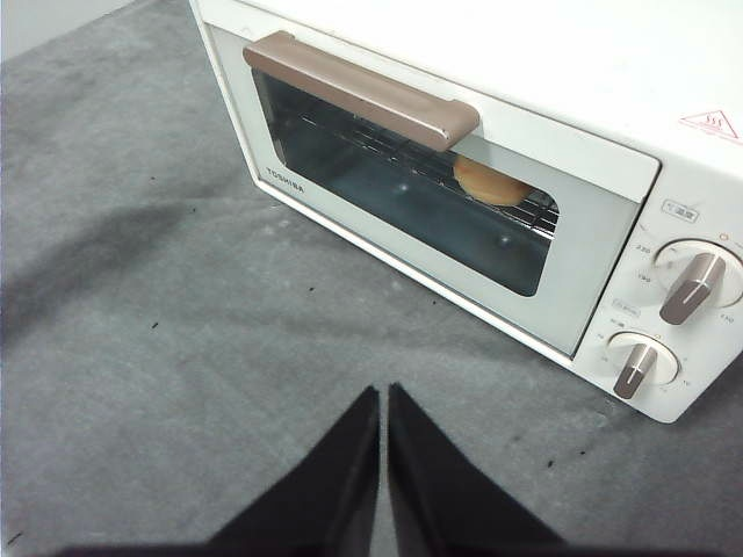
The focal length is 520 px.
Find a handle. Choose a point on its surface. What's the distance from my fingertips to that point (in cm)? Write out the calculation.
Where the fingertips would meet: at (384, 402), depth ≈ 12.3 cm
Handle: at (432, 121), depth ≈ 23.1 cm
Ahead = object depth − fingertip depth = 23.1 − 12.3 = 10.8 cm
Right of the fingertips ≈ 2.2 cm
Down from the fingertips ≈ -9.8 cm
Distance = √(ahead² + right² + down²) = √(10.8² + 2.2² + (-9.8)²) = 14.7 cm
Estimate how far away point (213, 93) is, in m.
0.58
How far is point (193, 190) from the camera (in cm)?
49.1
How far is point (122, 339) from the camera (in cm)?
39.7
